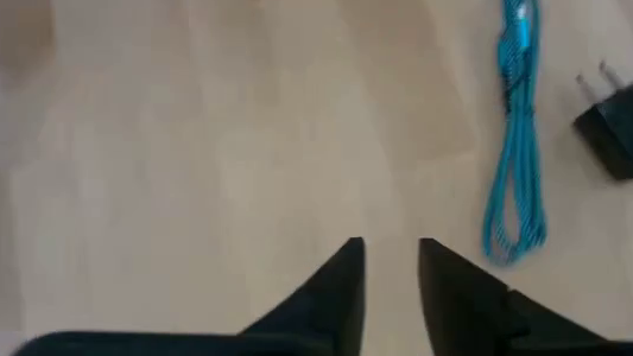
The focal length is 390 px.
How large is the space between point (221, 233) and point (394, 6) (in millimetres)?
163

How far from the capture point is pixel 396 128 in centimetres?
20.4

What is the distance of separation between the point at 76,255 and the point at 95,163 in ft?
0.188

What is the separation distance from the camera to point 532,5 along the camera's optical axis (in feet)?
0.637

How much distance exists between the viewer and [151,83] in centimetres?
25.2

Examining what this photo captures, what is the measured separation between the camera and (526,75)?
0.610 feet

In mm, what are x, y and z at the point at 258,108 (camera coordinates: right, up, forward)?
(-34, 40, 229)

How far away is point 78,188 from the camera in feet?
0.819

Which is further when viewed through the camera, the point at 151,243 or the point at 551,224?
the point at 151,243

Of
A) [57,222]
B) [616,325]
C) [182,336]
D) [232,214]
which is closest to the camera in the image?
[182,336]

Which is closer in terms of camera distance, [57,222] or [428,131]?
[428,131]

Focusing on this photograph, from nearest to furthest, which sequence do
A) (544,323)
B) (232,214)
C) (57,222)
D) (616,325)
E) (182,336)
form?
(182,336)
(544,323)
(616,325)
(232,214)
(57,222)

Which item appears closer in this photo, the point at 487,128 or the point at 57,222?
the point at 487,128

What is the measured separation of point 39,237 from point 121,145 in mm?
77

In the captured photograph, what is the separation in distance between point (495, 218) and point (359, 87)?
0.335ft

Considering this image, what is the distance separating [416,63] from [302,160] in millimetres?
84

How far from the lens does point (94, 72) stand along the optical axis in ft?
0.868

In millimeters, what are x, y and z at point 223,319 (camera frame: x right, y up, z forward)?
(-48, -74, 202)

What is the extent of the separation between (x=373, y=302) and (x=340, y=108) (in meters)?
0.105

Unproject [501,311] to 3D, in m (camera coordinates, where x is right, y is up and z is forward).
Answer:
(0.031, -0.022, 0.062)

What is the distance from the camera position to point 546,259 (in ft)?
0.551

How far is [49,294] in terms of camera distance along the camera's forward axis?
237 millimetres

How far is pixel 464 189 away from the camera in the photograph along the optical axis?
18.3 centimetres
